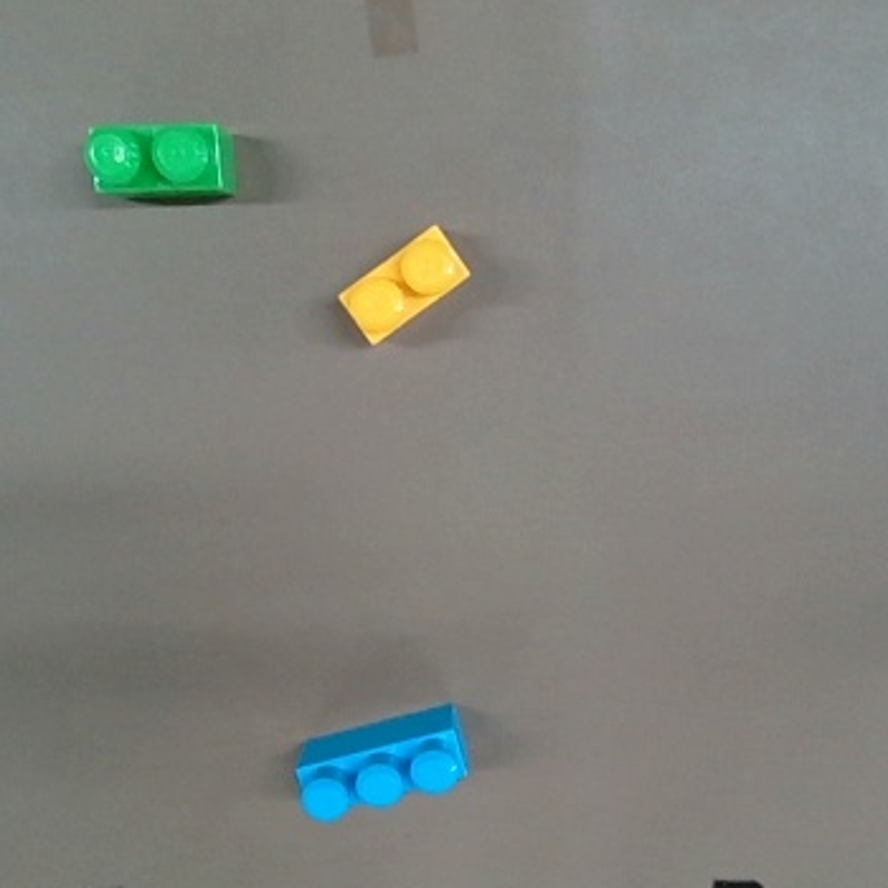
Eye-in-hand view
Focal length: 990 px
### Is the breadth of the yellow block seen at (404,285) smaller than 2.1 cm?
Nope.

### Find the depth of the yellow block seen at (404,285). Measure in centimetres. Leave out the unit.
49.4

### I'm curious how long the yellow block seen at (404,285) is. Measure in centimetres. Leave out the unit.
5.9

